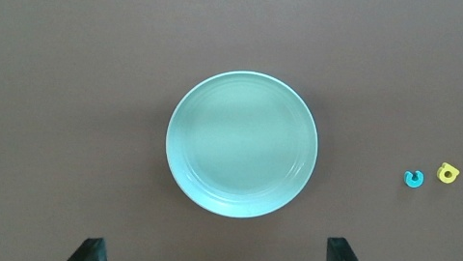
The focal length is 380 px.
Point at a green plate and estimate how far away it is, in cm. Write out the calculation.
Position in the image: (241, 139)
Endpoints: (166, 144), (316, 144)
Apparent size = 316 − 166 = 150 px
Actual size ≈ 19.7 cm
Distance = focal length × actual size ÷ apparent size = 380 × 19.7 ÷ 150 = 49.9 cm
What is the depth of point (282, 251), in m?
0.54
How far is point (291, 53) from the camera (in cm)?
49.5
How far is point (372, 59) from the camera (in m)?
0.50
